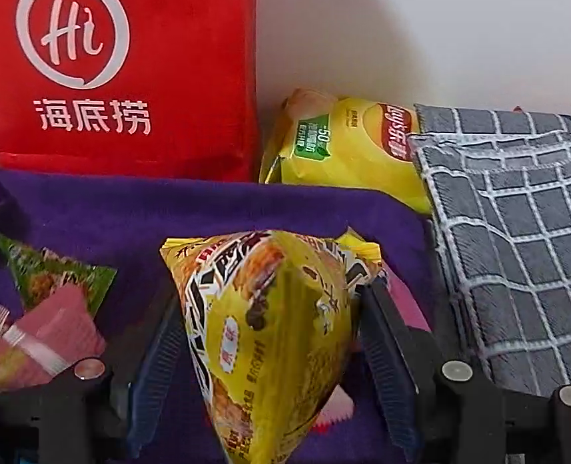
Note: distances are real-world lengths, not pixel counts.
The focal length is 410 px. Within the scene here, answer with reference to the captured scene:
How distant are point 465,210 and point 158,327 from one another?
0.217 meters

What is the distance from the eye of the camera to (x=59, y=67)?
0.223 metres

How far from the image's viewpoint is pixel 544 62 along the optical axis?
0.336 metres

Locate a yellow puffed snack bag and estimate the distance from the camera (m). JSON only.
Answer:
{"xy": [266, 334], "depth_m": 0.087}

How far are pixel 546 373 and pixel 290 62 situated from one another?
1.055ft

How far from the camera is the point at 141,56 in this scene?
0.712ft

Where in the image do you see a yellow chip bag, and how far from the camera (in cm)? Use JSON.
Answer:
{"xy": [346, 148], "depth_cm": 30.9}

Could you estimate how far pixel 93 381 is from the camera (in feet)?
0.241

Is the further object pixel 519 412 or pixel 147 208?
pixel 147 208

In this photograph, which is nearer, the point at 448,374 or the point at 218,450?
the point at 448,374

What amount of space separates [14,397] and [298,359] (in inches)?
2.55

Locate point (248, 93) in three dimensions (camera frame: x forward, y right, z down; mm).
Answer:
(246, -23, -86)

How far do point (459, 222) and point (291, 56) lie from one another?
0.210 metres

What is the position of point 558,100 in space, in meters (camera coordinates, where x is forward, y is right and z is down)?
(0.368, 0.307, -0.138)

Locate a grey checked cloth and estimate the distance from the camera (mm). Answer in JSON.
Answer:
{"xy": [546, 241], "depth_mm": 276}

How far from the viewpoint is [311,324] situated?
0.091 meters

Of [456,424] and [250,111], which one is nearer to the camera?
[456,424]

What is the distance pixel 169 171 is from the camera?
286 millimetres

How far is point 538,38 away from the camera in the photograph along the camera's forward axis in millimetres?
318

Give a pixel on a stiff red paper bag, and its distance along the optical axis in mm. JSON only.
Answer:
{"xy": [106, 1], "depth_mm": 189}

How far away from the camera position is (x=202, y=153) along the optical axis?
0.273m
